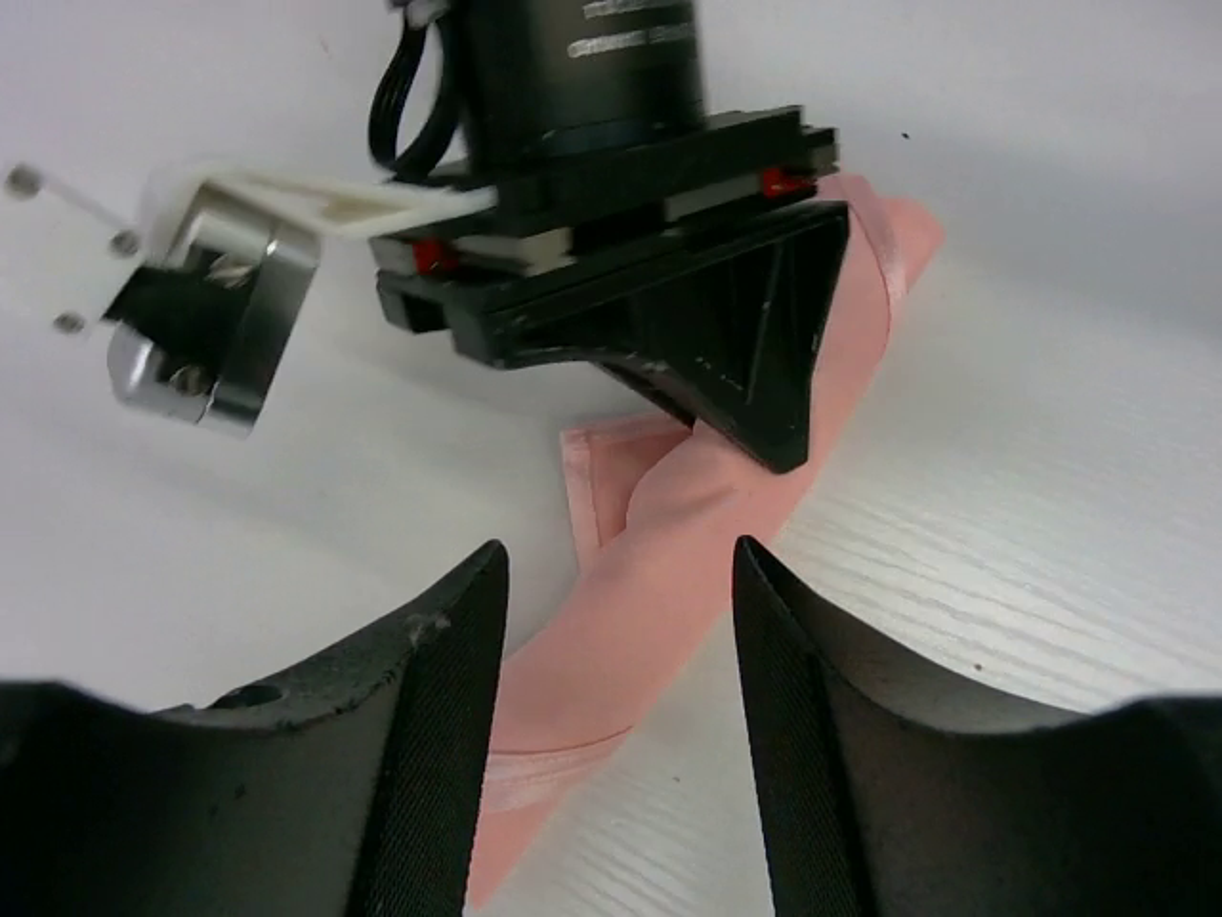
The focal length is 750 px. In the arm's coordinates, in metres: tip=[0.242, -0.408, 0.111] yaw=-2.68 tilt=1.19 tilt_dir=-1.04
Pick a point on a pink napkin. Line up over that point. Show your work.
Pink napkin: at (663, 497)
Spot straight below the gripper: (661, 599)
Offset right in the picture ≈ 0.001 m
Offset up in the picture ≈ 0.030 m
Picture right, in the arm's axes = (cos(yaw), sin(yaw)) = (cos(-2.68), sin(-2.68)) = (-0.895, -0.445)
Picture up, in the arm's axes = (-sin(yaw), cos(yaw)) = (0.445, -0.895)
Move = offset right × picture right + offset up × picture up = 0.001 × (-0.895, -0.445) + 0.030 × (0.445, -0.895) = (0.012, -0.027) m
New position = tip + move = (0.242, -0.408) + (0.012, -0.027) = (0.254, -0.435) m
Distance to move = √(0.012² + (-0.027)²) = 0.030 m
Lined up before moving (within 0.02 m)? 0.030 ≥ 0.02, so no
